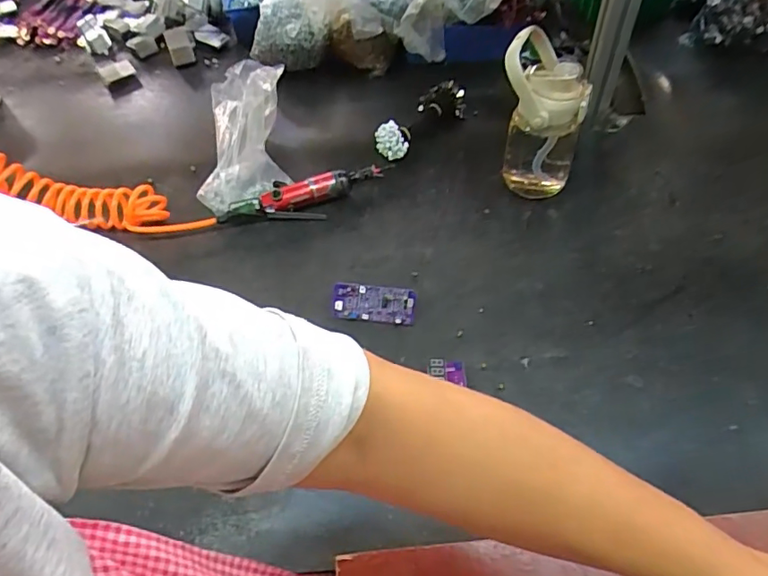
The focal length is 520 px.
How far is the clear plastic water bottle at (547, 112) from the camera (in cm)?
76.7
